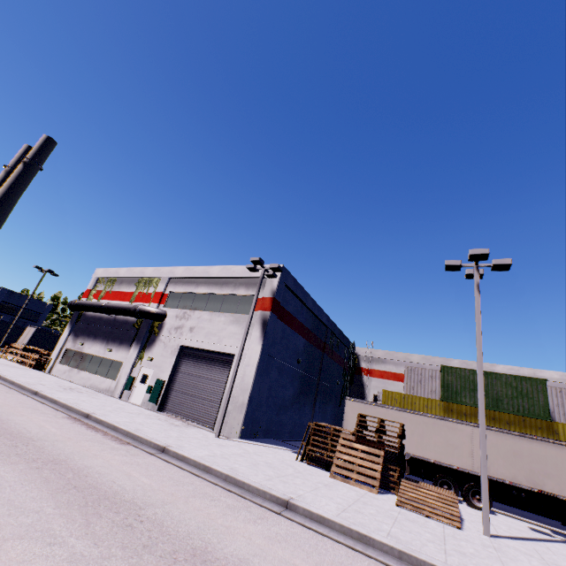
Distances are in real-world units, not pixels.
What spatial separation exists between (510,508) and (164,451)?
20167 mm

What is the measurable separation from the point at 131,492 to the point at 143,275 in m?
22.5

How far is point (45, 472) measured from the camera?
255 inches

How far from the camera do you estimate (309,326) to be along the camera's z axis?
24.3 metres

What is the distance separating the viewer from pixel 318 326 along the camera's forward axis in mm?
26281

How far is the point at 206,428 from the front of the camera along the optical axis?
670 inches

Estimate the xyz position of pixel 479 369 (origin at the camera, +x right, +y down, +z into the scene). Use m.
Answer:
(7.57, 3.32, 10.88)

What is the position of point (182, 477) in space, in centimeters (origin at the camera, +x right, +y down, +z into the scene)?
(-297, 574, 838)

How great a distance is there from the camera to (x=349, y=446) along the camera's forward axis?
492 inches

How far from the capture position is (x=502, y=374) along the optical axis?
68.0ft

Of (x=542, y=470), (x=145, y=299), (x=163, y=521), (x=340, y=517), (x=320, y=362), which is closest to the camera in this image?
(x=163, y=521)

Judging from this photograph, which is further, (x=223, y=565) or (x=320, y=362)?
(x=320, y=362)

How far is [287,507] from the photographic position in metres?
7.68

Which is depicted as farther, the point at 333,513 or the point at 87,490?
the point at 333,513

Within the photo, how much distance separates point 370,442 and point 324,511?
568 centimetres

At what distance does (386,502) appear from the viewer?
9.95 meters

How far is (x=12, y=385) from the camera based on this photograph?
16.2m

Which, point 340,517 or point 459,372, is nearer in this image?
point 340,517

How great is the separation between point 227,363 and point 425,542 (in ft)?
44.7

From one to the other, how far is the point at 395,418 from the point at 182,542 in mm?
16922

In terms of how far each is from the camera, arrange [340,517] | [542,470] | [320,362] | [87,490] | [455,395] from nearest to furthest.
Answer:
[87,490], [340,517], [542,470], [455,395], [320,362]

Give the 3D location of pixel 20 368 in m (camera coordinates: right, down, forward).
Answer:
(-22.18, 7.22, 23.94)

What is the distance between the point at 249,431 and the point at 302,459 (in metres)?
4.32
